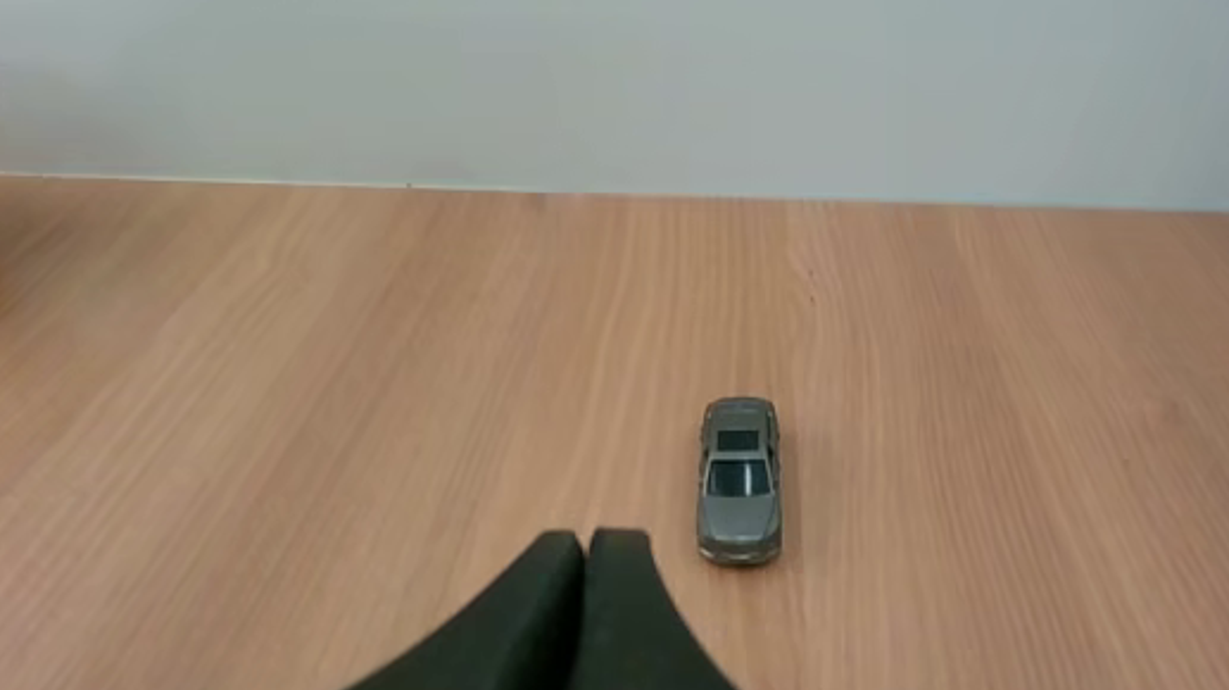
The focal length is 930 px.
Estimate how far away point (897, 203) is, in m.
0.48
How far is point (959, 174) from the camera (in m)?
0.47
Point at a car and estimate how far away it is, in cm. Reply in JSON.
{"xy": [740, 519], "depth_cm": 28.0}
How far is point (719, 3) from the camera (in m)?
0.43
